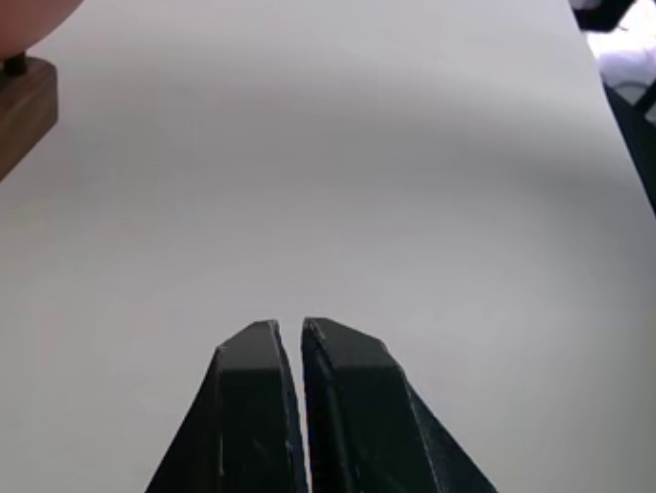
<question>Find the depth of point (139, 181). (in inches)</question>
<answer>9.3</answer>
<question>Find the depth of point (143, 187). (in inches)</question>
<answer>9.2</answer>
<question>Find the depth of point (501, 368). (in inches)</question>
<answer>7.8</answer>
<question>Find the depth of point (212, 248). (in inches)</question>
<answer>8.4</answer>
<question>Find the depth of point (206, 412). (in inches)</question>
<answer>2.9</answer>
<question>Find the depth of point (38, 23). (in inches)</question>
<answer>9.1</answer>
